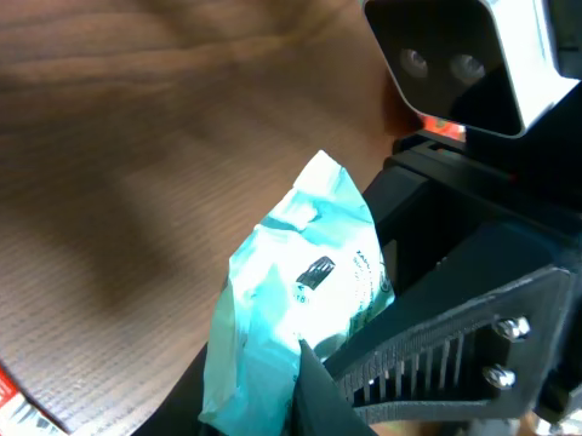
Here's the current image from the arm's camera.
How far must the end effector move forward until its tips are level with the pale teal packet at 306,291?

0.6 cm.

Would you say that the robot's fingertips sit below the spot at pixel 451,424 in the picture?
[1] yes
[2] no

[2]

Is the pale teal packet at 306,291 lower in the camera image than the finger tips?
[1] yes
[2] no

[2]

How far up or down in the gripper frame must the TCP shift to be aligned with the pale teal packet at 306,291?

Up 1.5 cm.

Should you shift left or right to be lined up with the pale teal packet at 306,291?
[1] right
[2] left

[1]

